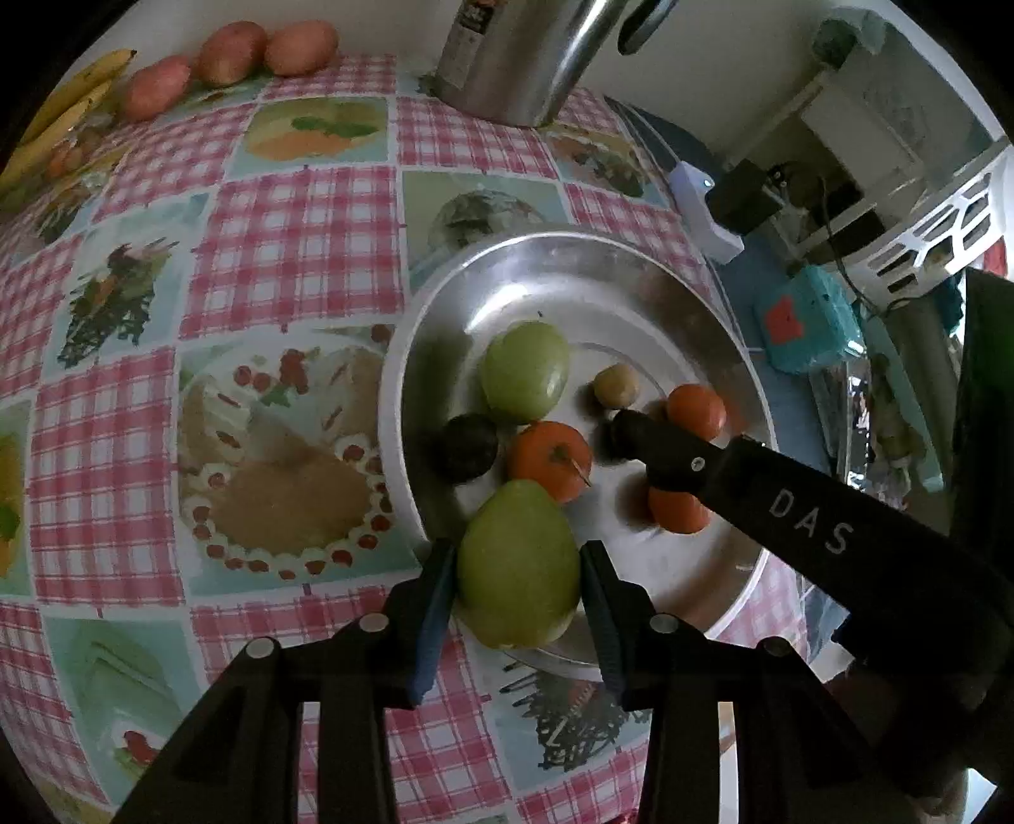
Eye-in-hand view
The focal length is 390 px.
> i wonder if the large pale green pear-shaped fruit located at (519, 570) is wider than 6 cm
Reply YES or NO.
NO
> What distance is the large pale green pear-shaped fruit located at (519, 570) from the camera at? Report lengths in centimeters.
9.9 cm.
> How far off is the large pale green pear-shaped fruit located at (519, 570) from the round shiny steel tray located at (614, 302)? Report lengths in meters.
Best guess: 0.186 m.
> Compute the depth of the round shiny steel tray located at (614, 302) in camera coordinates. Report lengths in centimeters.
The round shiny steel tray located at (614, 302) sits about 22.5 cm away.
